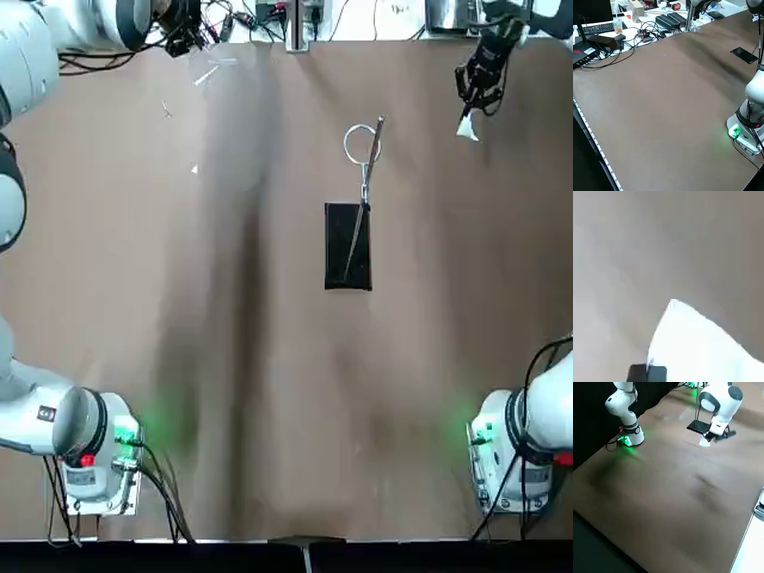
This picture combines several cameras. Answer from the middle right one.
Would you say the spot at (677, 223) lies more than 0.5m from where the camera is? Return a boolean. false
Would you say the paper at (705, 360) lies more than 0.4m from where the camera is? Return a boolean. false
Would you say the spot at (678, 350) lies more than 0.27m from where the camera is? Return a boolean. false
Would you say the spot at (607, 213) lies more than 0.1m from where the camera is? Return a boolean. true
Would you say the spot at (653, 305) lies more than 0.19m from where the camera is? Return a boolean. true
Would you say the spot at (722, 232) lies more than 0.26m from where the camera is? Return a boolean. true
